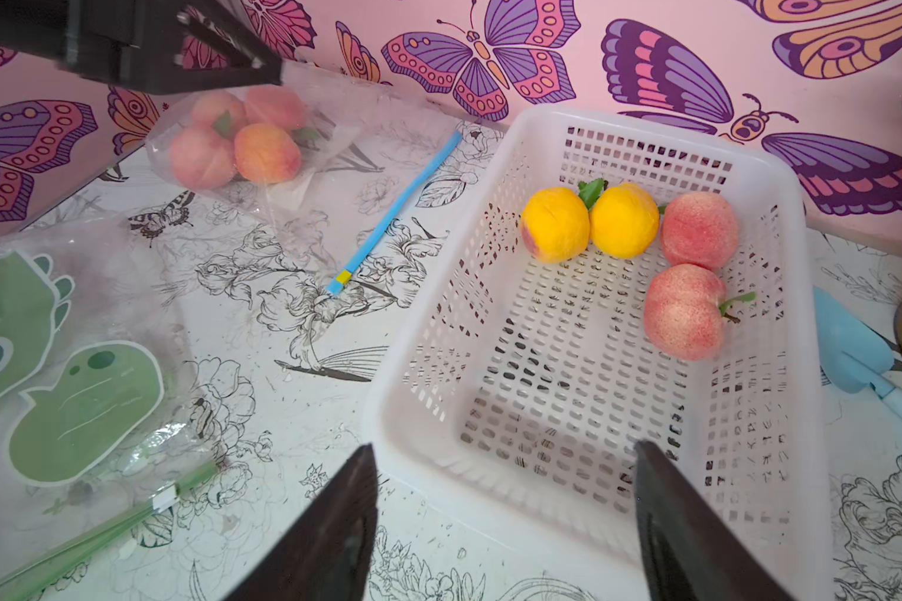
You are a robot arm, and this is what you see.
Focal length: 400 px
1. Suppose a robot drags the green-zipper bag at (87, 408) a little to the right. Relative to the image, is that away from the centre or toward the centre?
toward the centre
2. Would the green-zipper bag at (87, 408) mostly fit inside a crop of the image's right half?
no
